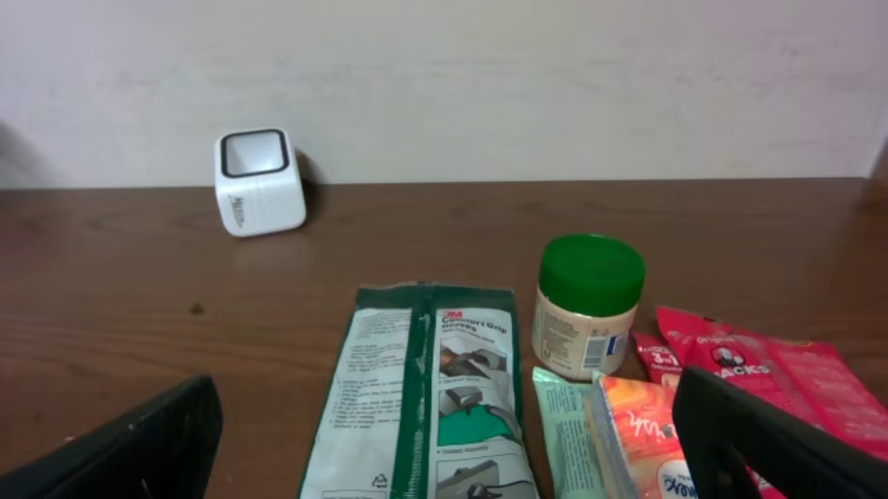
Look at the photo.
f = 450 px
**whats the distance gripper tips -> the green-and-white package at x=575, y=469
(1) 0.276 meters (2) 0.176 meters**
2

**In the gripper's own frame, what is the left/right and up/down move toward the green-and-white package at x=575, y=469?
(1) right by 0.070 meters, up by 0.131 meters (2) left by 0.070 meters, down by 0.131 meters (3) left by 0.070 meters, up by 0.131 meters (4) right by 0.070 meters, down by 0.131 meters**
4

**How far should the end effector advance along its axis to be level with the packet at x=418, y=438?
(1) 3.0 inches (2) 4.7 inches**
2

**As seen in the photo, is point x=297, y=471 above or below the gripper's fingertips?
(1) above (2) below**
2

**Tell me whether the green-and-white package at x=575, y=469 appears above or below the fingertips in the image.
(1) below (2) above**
1

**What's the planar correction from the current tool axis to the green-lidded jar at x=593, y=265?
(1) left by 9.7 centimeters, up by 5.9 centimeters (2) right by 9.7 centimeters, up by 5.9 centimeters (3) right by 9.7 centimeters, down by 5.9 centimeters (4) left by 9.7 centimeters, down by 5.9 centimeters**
3

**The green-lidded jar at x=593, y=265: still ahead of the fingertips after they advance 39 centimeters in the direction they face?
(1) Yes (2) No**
2

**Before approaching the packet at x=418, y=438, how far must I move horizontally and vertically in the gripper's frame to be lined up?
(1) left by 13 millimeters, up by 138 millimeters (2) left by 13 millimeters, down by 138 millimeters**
2

